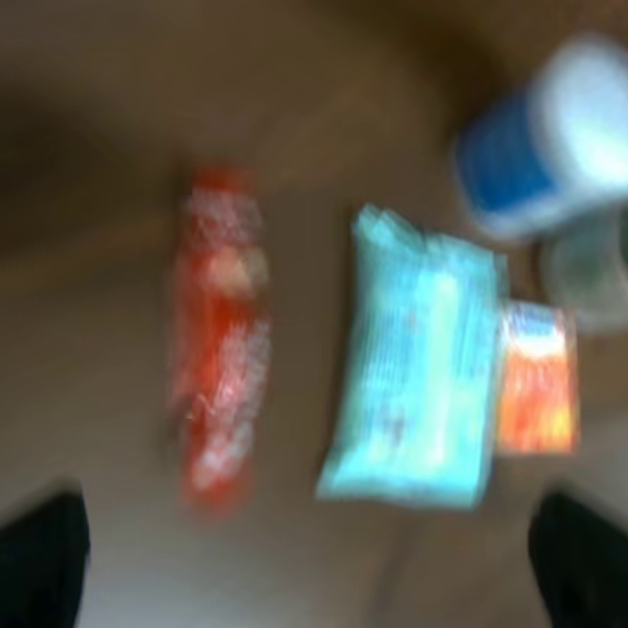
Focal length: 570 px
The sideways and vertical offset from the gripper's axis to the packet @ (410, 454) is 5.1 cm right and 11.2 cm down.
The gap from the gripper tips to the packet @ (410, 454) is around 19.4 cm.
